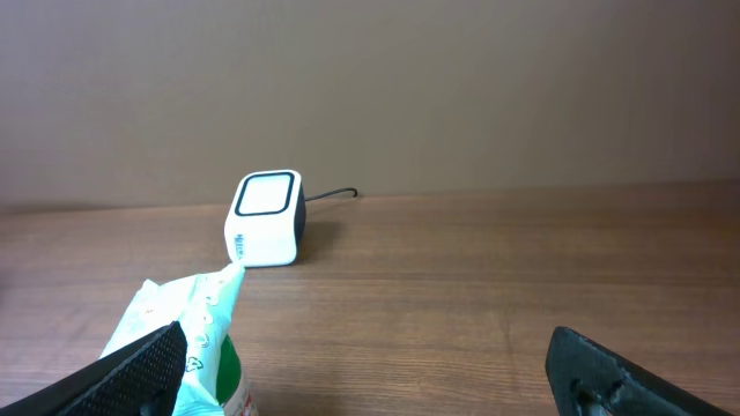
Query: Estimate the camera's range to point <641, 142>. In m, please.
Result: 0.546
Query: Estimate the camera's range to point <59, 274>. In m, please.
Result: 0.518
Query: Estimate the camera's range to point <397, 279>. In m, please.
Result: 0.424
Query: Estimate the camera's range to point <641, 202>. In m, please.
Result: 0.519
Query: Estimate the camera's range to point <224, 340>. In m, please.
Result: 0.240
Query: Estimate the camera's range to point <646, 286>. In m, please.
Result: 0.368
